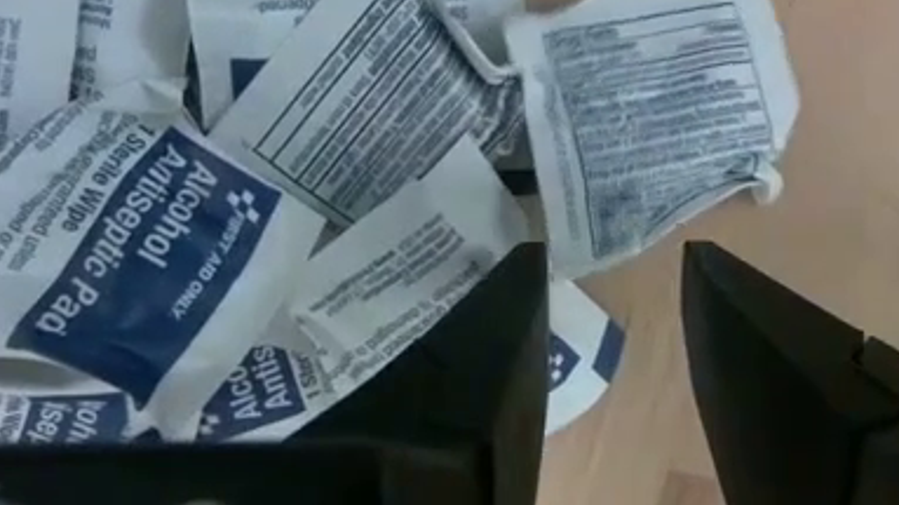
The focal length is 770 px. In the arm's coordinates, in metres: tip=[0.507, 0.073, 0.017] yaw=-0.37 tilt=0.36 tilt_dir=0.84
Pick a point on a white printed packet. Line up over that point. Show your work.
White printed packet: pixel (653, 66)
Going straight down, the gripper lands at: (604, 266)
Gap right in the image: about 0.009 m
Gap up in the image: about 0.035 m
Image right, in the arm's axes = (cos(yaw), sin(yaw)) = (cos(-0.37), sin(-0.37)) = (0.932, -0.362)
Image up, in the arm's axes = (-sin(yaw), cos(yaw)) = (0.362, 0.932)
Move = gap right * image right + gap up * image up = 0.009 * (0.932, -0.362) + 0.035 * (0.362, 0.932) = (0.021, 0.029) m
Target = tip + move = (0.507, 0.073) + (0.021, 0.029) = (0.528, 0.102) m
Distance to move = sqrt(0.021^2 + 0.029^2) = 0.036 m
Lined up to begin with (within 0.02 m)? 0.036 >= 0.02, so no
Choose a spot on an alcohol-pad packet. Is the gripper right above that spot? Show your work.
Alcohol-pad packet: pixel (379, 85)
Going straight down, the gripper lands at: (604, 266)
Gap right in the image: about -0.036 m
Gap up in the image: about 0.030 m
Image right, in the arm's axes = (cos(yaw), sin(yaw)) = (cos(-0.37), sin(-0.37)) = (0.932, -0.362)
Image up, in the arm's axes = (-sin(yaw), cos(yaw)) = (0.362, 0.932)
Move = gap right * image right + gap up * image up = -0.036 * (0.932, -0.362) + 0.030 * (0.362, 0.932) = (-0.023, 0.041) m
Target = tip + move = (0.507, 0.073) + (-0.023, 0.041) = (0.484, 0.114) m
Distance to move = sqrt((-0.023)^2 + 0.041^2) = 0.047 m
Lined up (within 0.02 m)? 0.047 >= 0.02, so no
